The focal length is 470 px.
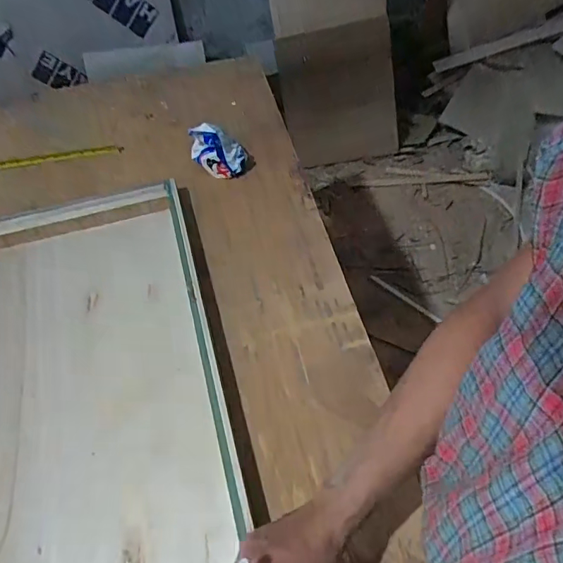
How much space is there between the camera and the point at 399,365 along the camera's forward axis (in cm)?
151.4

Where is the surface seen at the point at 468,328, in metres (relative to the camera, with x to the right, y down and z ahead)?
(0.169, 0.043, 0.422)

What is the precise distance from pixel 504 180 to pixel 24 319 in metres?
1.758

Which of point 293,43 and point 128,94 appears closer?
point 128,94

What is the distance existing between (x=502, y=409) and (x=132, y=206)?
0.715m

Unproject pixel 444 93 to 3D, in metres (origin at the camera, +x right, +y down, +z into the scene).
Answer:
(0.719, -0.832, 2.059)

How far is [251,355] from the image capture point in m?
0.680

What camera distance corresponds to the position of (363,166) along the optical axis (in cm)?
205.7

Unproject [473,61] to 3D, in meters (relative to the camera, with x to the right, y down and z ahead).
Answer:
(0.846, -0.970, 2.048)

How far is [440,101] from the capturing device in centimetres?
206.1

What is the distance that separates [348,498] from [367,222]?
1492 millimetres

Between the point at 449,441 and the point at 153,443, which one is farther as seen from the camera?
the point at 153,443

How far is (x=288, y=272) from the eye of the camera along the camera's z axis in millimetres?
765

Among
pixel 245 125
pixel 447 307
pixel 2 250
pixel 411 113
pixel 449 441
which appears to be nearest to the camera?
pixel 449 441

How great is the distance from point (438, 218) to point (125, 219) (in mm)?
1330

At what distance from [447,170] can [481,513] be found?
1867 mm

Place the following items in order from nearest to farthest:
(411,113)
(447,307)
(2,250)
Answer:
(2,250), (447,307), (411,113)

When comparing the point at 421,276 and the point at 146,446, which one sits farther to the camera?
the point at 421,276

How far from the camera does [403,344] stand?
154.1 centimetres

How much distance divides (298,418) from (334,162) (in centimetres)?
160.0

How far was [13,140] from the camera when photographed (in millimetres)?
1026

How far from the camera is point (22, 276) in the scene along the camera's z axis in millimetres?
763

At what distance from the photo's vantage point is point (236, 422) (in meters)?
0.594
